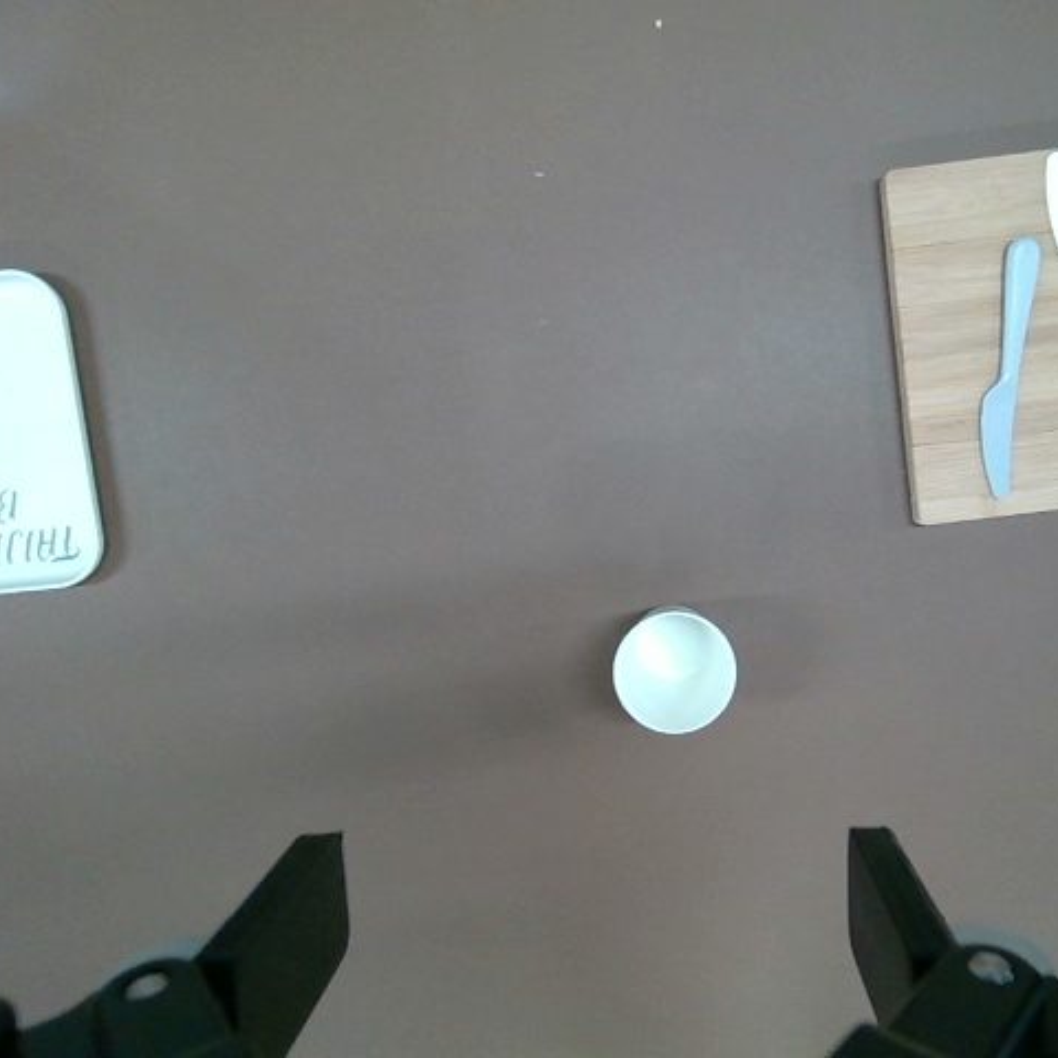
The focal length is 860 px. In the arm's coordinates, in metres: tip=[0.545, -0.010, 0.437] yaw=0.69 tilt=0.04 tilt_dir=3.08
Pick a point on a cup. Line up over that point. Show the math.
Cup: pixel (675, 662)
Spot straight below the gripper: (650, 562)
Offset right in the picture ≈ 0.016 m
Offset up in the picture ≈ -0.056 m
Picture right, in the arm's axes = (cos(yaw), sin(yaw)) = (cos(0.69), sin(0.69)) = (0.771, 0.637)
Picture up, in the arm's axes = (-sin(yaw), cos(yaw)) = (-0.637, 0.771)
Move = offset right * picture right + offset up * picture up = 0.016 * (0.771, 0.637) + (-0.056) * (-0.637, 0.771) = (0.048, -0.033) m
Goal = tip + move = (0.545, -0.010) + (0.048, -0.033) = (0.593, -0.043) m
Length of the move = sqrt(0.048^2 + (-0.033)^2) = 0.058 m
Lined up already (within 0.02 m)? 0.058 >= 0.02, so no
